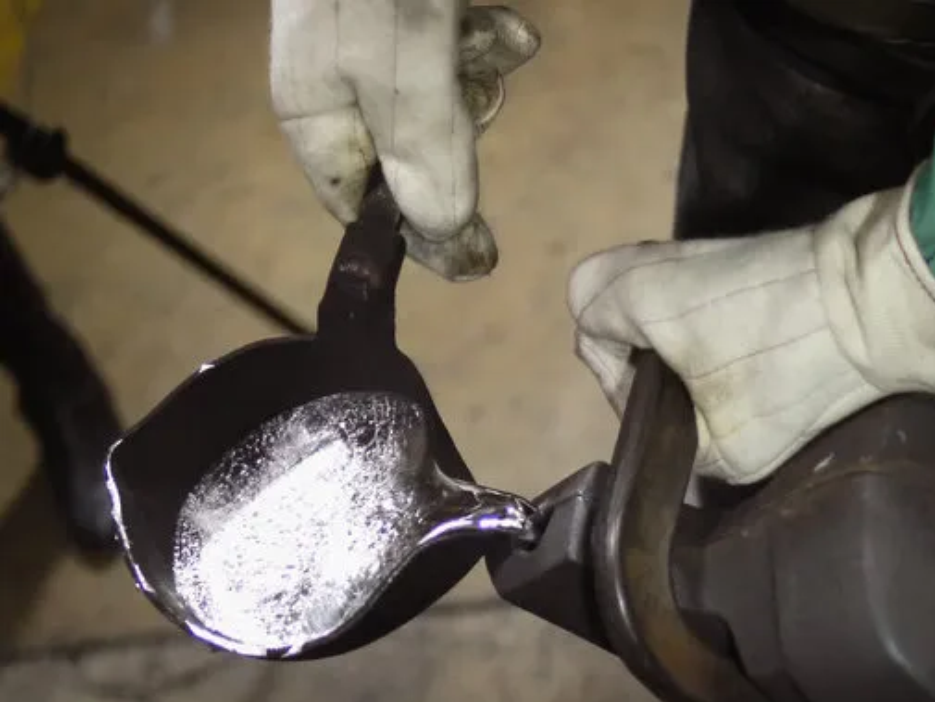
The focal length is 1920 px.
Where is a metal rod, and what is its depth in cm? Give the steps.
Position in the image: (180, 245)
Edge pixels: (65, 163), (306, 334)
Size in the image = √((306 − 65)² + (334 − 163)²) = 296 px
Physical size ≈ 22.1 cm
Distance from the camera = focal length × physical size / size in the image = 1920 × 22.1 / 296 = 143.4 cm
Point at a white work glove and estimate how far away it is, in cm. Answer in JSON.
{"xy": [787, 328], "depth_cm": 85.4}
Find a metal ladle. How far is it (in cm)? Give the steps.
Position in the image: (293, 451)
Edge pixels: (174, 621), (404, 243)
Size in the image = √((404 − 174)² + (621 − 243)²) = 442 px
Physical size ≈ 20.0 cm
Distance from the camera = focal length × physical size / size in the image = 1920 × 20.0 / 442 = 86.9 cm
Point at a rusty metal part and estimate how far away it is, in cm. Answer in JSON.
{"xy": [650, 549], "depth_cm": 75.9}
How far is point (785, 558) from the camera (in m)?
0.78
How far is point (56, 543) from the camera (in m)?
1.61
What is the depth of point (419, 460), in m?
0.87
